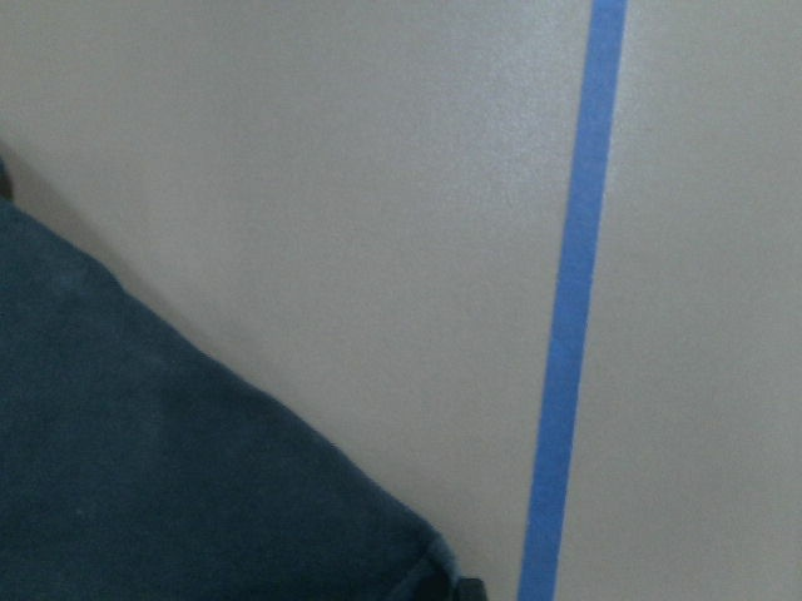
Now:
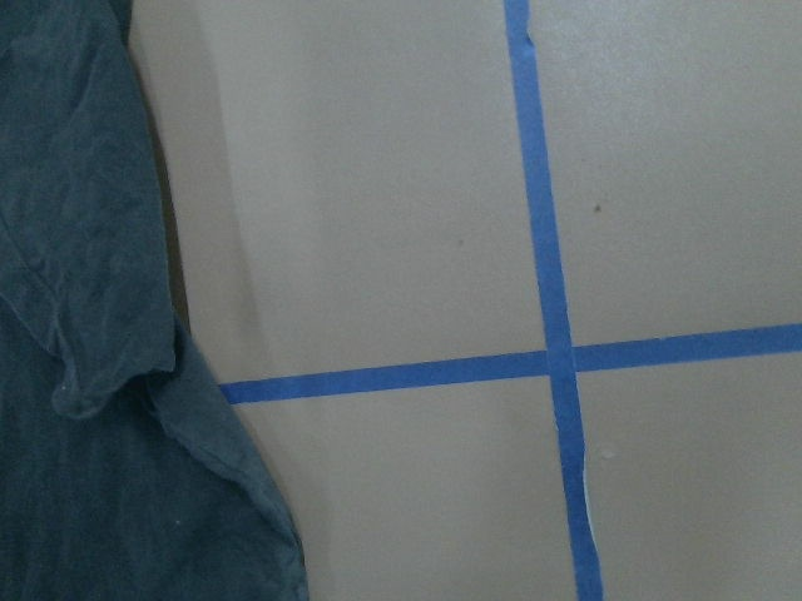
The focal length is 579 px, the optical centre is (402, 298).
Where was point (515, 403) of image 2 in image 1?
out of view
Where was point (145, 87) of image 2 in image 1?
out of view
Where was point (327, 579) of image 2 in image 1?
out of view
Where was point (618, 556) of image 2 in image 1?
out of view
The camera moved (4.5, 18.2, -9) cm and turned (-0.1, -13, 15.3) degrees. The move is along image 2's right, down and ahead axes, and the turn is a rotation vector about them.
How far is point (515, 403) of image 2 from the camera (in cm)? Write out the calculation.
In image 1: out of view, so can't triangulate
Depth: about 22.9 cm
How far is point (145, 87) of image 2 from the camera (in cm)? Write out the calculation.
In image 1: out of view, so can't triangulate
Depth: about 27.9 cm
